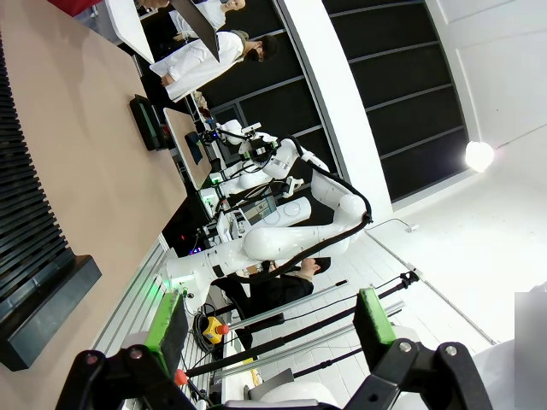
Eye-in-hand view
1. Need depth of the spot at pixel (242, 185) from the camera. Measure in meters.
2.161 m
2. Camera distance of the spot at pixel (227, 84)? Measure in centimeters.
491.5 cm
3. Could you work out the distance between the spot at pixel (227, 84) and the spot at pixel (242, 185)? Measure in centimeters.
342.3 cm
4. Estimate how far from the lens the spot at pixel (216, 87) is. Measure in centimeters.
491.3 cm
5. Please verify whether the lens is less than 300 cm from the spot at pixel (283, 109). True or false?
false
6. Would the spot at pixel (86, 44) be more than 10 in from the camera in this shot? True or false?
true
